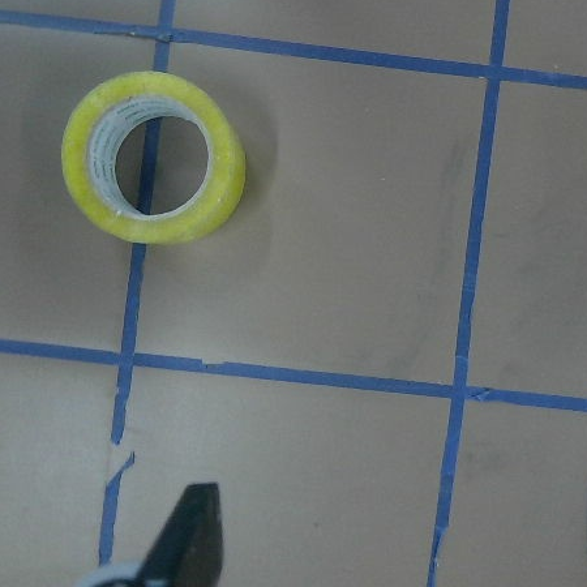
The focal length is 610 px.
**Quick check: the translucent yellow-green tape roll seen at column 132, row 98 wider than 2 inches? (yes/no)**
Yes

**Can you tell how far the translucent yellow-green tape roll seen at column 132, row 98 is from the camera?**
Roughly 15.2 inches

